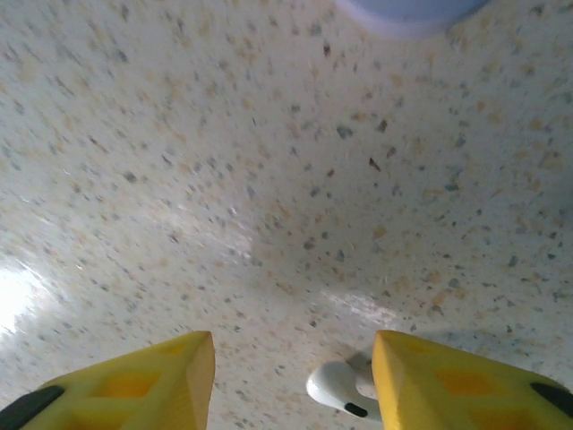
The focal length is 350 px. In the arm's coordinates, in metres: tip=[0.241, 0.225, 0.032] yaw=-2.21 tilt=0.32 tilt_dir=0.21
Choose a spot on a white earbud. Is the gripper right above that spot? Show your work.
White earbud: at (340, 387)
Spot straight below the gripper: (308, 310)
Gap right in the image ≈ 0.012 m
Gap up in the image ≈ -0.020 m
Image right, in the arm's axes = (cos(yaw), sin(yaw)) = (cos(-2.21), sin(-2.21)) = (-0.597, -0.803)
Image up, in the arm's axes = (-sin(yaw), cos(yaw)) = (0.803, -0.597)
Move = gap right * image right + gap up * image up = 0.012 * (-0.597, -0.803) + (-0.020) * (0.803, -0.597) = (-0.023, 0.002) m
Target = tip + move = (0.241, 0.225) + (-0.023, 0.002) = (0.218, 0.227) m
Distance to move = sqrt((-0.023)^2 + 0.002^2) = 0.023 m
Lined up (within 0.02 m)? 0.023 >= 0.02, so no
